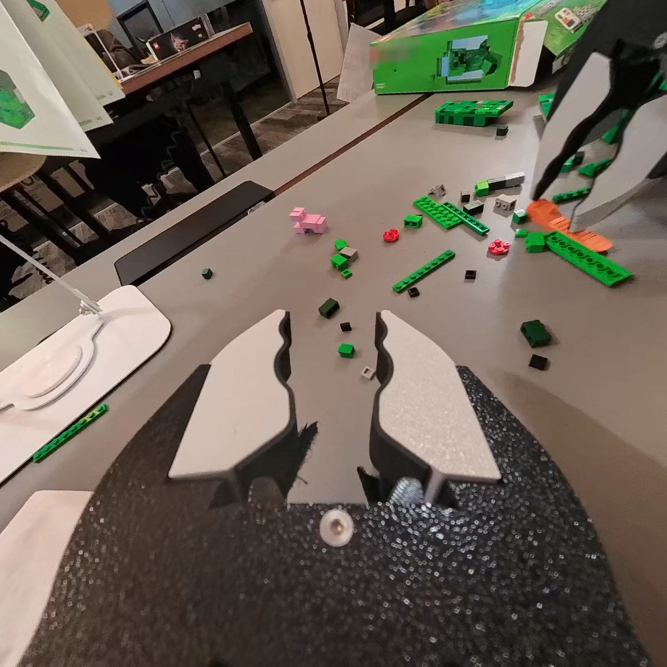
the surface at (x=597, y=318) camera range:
183mm
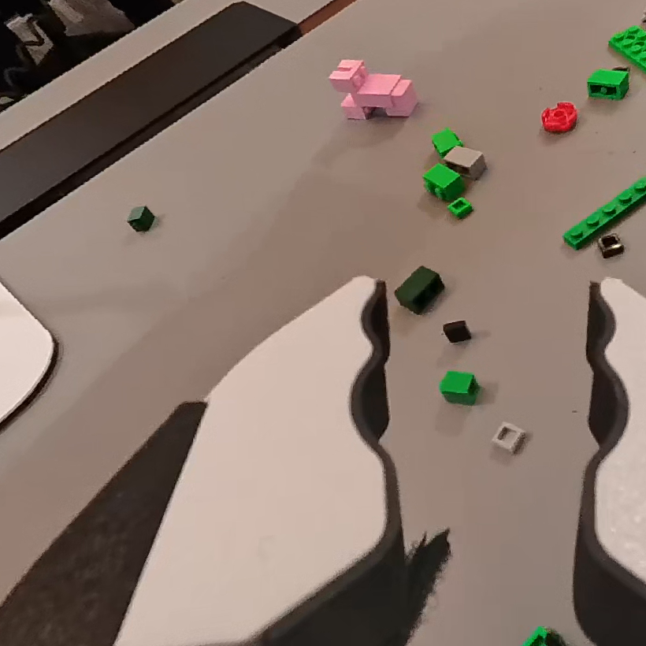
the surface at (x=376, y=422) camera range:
108mm
